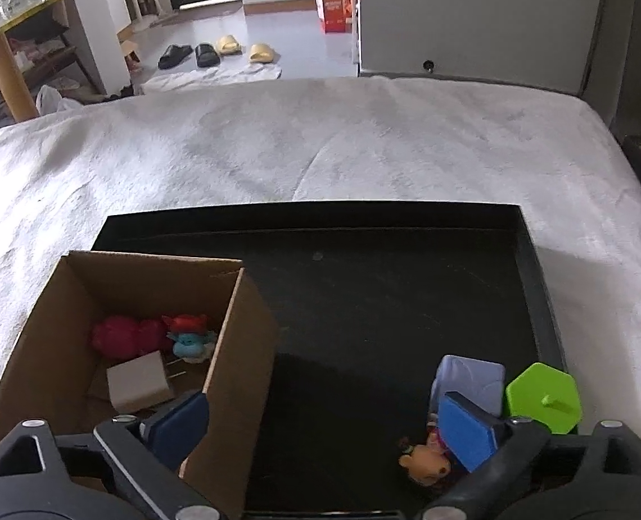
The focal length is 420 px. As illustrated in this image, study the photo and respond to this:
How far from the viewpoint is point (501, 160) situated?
1.605 ft

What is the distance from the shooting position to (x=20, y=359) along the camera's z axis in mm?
231

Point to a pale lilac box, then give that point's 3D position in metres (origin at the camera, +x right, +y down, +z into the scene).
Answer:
(470, 377), at (0.102, 0.078, 0.263)

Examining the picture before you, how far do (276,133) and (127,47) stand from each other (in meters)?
1.929

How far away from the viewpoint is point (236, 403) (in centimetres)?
23.4

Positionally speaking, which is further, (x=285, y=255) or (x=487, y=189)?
(x=487, y=189)

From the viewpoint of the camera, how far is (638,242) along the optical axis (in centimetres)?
37.4

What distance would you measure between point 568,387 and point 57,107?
1.566m

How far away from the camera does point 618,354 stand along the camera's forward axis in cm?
29.5

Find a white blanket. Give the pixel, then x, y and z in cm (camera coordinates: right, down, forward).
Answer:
(311, 150), at (-1.2, -14.4, 53.4)

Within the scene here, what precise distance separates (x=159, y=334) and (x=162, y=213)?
0.152 m

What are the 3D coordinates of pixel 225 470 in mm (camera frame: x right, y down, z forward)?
(-54, 118, 210)

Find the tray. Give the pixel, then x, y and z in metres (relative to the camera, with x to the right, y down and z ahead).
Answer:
(395,291), at (0.066, 0.027, 0.364)

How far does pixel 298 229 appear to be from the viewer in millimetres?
417

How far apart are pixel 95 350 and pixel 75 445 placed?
281 mm

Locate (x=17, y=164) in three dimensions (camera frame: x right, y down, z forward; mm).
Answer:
(-581, -197, 636)

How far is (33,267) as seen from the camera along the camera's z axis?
1.432 ft

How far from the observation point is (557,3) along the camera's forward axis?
1.197m

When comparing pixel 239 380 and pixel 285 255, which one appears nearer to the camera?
pixel 239 380

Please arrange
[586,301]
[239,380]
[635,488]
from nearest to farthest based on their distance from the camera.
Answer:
[635,488], [239,380], [586,301]
